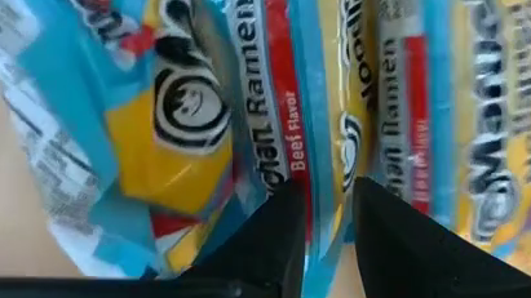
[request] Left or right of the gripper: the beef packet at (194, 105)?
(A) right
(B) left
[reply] (B)
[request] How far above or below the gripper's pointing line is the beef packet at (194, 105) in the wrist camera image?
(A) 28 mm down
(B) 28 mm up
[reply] (B)
